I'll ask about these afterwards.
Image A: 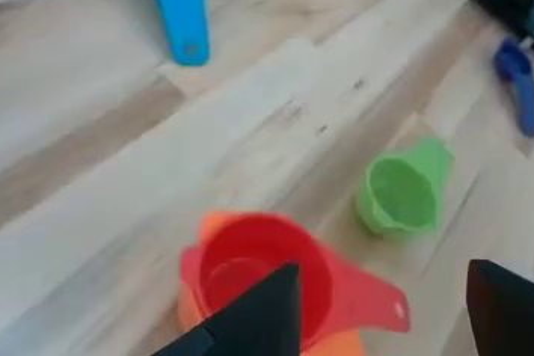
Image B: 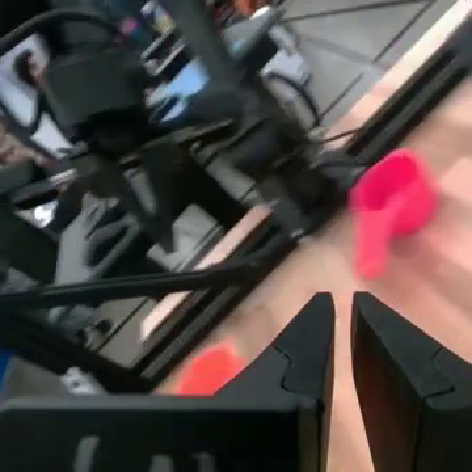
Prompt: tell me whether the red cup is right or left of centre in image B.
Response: right

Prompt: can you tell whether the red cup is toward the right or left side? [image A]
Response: right

